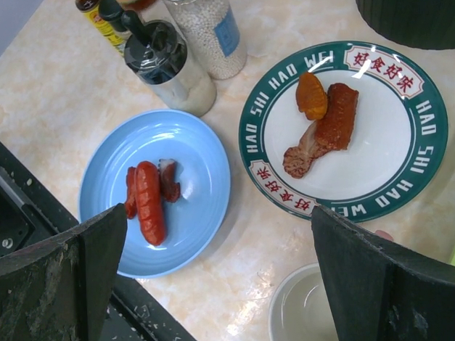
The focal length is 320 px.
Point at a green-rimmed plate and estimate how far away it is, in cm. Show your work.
Position in the image: (366, 178)
Opposite edges: (240, 125), (447, 136)
Size in the image = √((447 - 240)² + (136 - 125)²) = 207 px
Real size ≈ 19.9 cm
Depth = focal length × real size / size in the image = 320 × 19.9 / 207 = 30.8 cm
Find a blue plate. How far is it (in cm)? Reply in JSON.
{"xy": [165, 133], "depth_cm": 39.6}
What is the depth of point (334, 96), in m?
0.319
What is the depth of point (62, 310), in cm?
8.9
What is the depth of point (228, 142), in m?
0.377
